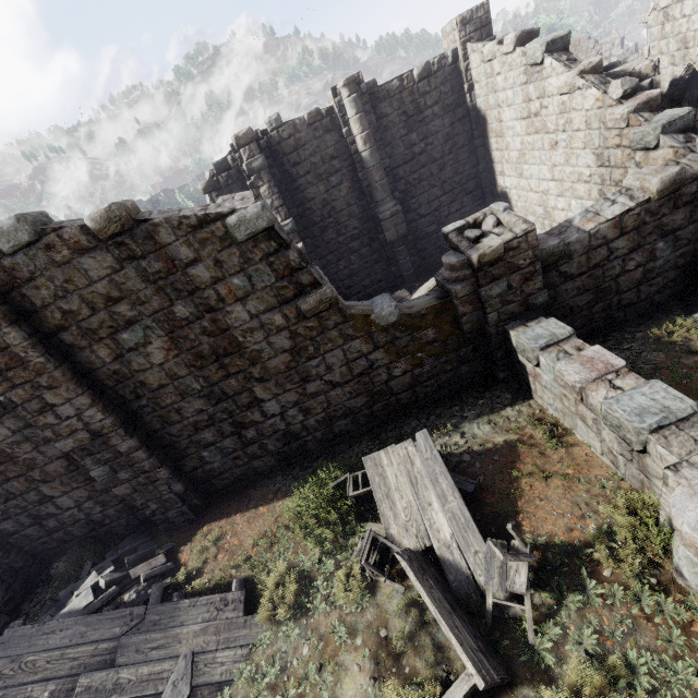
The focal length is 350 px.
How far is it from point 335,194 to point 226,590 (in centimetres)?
1399

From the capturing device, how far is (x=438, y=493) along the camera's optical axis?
5.94m

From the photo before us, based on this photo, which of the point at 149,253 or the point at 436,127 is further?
the point at 436,127

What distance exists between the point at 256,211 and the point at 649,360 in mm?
8444

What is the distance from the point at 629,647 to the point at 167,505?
29.2 ft

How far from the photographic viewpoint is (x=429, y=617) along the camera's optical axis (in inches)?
200

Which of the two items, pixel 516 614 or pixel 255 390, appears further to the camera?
pixel 255 390

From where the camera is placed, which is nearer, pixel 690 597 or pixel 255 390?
pixel 690 597

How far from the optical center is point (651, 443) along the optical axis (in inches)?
178

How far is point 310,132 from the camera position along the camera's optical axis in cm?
1367

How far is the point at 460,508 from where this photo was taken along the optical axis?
5664mm

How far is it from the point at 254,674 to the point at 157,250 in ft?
23.2

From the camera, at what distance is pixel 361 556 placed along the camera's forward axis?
18.5ft

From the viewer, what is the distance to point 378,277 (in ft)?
55.5

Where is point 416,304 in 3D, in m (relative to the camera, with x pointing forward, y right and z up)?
(7.74, 1.49, 0.98)

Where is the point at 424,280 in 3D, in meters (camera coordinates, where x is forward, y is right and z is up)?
(16.16, 3.51, 3.16)

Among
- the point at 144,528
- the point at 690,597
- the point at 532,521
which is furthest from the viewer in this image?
the point at 144,528

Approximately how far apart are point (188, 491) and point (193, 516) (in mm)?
710

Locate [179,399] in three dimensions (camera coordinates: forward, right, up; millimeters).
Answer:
(7676, -3730, -1115)

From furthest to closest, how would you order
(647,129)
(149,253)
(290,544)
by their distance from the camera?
(647,129) > (290,544) > (149,253)

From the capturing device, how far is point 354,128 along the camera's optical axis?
13406 mm

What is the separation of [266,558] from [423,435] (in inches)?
156

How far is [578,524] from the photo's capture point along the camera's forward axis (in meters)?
5.31
